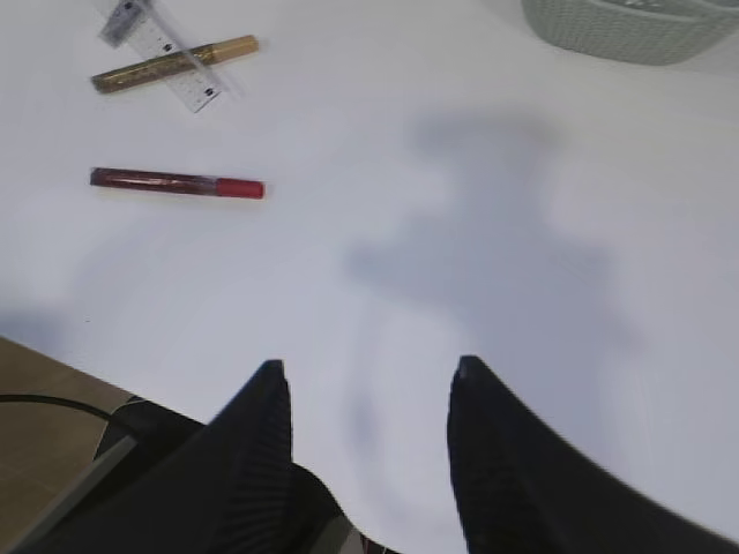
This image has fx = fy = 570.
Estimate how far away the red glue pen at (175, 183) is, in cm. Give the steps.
True size ≈ 13.3 cm
Edge pixels: (90, 177), (265, 191)
Size in the image = √((265 - 90)² + (191 - 177)²) = 176 px
Distance from the camera = focal length · true size / size in the image = 570 · 13.3 / 176 = 43.1 cm
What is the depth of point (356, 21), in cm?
44.0
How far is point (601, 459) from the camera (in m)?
0.363
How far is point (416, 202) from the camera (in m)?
0.408
